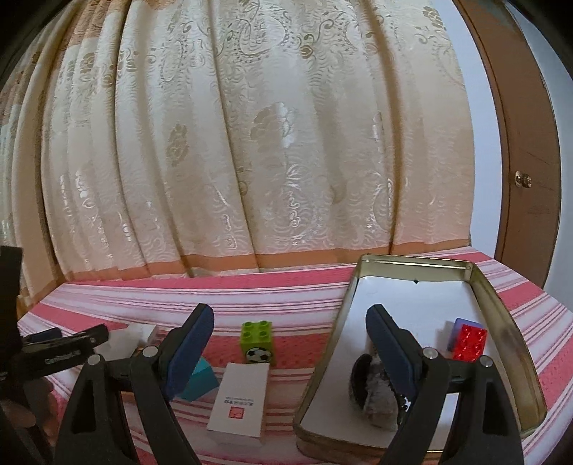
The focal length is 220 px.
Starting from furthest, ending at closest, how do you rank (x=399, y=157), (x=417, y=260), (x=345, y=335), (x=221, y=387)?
(x=399, y=157), (x=417, y=260), (x=345, y=335), (x=221, y=387)

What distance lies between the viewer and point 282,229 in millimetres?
400

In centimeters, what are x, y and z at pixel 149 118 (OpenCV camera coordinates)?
(-28.4, -26.1, 32.3)

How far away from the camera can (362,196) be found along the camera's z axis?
386 millimetres

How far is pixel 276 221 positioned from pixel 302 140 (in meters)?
0.151

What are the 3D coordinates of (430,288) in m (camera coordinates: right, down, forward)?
(0.219, 0.065, 0.285)

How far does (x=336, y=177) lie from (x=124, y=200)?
0.417 m

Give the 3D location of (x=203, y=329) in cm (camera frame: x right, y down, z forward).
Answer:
(-4.1, 3.9, 9.3)

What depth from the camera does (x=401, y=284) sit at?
12.19 inches

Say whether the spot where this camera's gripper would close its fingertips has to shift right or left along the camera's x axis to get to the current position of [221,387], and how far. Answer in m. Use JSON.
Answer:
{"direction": "left", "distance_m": 0.057}

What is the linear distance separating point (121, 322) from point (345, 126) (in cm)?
50.9

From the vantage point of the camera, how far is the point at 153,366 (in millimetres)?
60

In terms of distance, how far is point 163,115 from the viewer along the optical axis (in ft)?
1.087

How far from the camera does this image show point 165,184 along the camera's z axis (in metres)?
0.386

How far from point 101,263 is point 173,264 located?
0.230 m

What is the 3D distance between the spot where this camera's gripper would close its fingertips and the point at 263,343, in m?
0.088

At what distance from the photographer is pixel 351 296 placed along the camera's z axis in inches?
10.51

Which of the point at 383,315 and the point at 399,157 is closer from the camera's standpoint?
the point at 383,315

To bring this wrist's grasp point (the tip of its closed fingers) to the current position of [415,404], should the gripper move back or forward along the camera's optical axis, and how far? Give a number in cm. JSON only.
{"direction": "back", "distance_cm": 8.4}

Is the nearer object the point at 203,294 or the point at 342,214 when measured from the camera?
the point at 203,294

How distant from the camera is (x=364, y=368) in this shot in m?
0.142

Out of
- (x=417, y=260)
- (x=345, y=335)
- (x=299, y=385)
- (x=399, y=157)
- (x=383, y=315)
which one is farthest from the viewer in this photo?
(x=399, y=157)

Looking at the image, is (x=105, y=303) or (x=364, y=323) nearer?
(x=364, y=323)

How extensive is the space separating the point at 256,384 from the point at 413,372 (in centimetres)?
13.8

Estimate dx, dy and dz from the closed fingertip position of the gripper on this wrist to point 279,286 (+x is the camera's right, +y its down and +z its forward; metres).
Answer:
(-0.016, 0.030, 0.235)

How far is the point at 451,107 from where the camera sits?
0.297 meters

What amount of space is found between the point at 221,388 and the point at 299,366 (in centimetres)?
8.6
